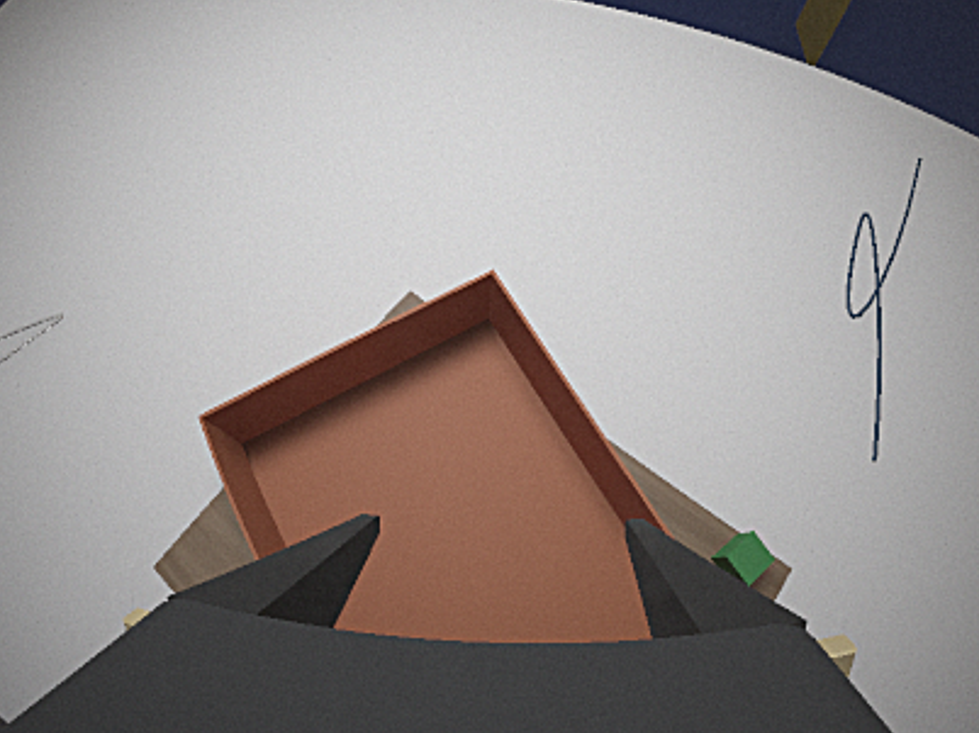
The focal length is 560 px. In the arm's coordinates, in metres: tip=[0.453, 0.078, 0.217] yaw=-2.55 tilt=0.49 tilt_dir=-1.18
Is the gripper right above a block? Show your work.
Block: pixel (743, 556)
Spot straight below the gripper: (485, 548)
Offset right in the picture ≈ 0.153 m
Offset up in the picture ≈ -0.010 m
Picture right, in the arm's axes = (cos(yaw), sin(yaw)) = (cos(-2.55), sin(-2.55)) = (-0.830, -0.558)
Picture up, in the arm's axes = (-sin(yaw), cos(yaw)) = (0.558, -0.830)
Move = offset right × picture right + offset up × picture up = 0.153 × (-0.830, -0.558) + (-0.010) × (0.558, -0.830) = (-0.133, -0.077) m
Target = tip + move = (0.453, 0.078) + (-0.133, -0.077) = (0.320, 0.001) m
Distance to move = √((-0.133)² + (-0.077)²) = 0.154 m
Lined up (within 0.02 m)? 0.154 ≥ 0.02, so no
